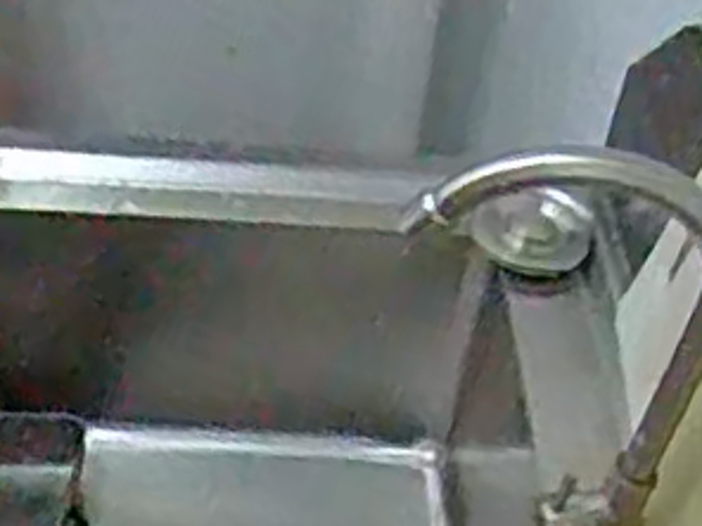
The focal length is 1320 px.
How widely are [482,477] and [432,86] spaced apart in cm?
60.8

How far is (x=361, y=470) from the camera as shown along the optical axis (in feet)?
3.418

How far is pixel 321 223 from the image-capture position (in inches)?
36.20

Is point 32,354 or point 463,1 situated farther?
point 463,1

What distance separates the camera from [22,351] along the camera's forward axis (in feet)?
3.302

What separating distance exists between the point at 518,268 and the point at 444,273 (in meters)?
0.058

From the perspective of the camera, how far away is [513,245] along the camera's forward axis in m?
0.921

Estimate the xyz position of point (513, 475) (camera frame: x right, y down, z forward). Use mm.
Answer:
(128, 167, 1048)

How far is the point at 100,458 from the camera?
3.341ft

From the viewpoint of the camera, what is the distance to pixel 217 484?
103.0 centimetres

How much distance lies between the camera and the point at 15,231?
928 millimetres

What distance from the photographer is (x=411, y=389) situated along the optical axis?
1027 mm

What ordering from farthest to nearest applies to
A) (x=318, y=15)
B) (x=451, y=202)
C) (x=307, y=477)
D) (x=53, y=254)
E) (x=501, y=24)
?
1. (x=318, y=15)
2. (x=501, y=24)
3. (x=307, y=477)
4. (x=53, y=254)
5. (x=451, y=202)

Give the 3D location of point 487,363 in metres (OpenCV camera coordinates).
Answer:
(0.102, 0.076, 0.994)

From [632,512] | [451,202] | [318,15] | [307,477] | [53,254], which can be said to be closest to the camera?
[451,202]

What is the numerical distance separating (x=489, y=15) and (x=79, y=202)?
0.609 meters

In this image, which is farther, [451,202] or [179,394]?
[179,394]

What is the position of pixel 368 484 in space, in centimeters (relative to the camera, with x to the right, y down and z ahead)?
(1.4, 17.4, 103.6)

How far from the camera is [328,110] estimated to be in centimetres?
163.6

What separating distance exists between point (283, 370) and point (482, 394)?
154 mm

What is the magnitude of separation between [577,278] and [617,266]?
1.45 inches

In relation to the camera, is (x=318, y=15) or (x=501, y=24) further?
(x=318, y=15)

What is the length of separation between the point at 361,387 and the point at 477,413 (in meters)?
0.092
